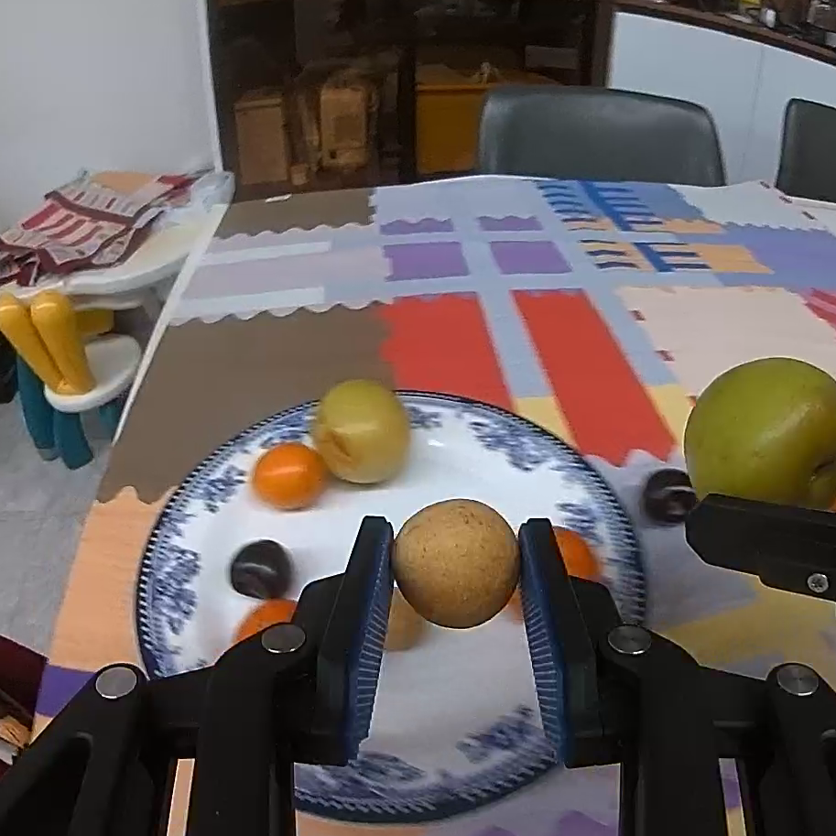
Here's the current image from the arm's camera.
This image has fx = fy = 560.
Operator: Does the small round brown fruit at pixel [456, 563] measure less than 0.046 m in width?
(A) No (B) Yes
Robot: B
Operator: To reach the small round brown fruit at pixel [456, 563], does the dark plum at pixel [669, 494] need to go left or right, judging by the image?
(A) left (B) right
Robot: A
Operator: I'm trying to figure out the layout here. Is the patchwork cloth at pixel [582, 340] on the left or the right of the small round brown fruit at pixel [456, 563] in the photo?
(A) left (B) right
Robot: B
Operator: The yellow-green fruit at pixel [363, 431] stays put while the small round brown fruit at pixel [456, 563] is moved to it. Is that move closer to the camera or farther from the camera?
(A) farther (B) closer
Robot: A
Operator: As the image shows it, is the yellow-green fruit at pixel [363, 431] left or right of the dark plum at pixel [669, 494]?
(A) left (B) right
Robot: A
